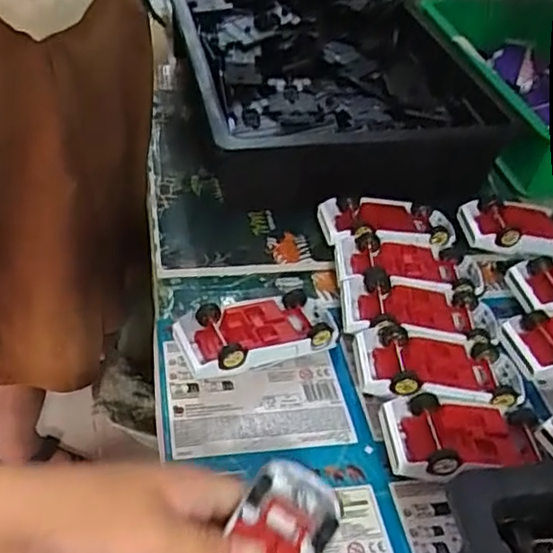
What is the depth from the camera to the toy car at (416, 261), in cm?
57.2
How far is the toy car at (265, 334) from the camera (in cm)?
50.2
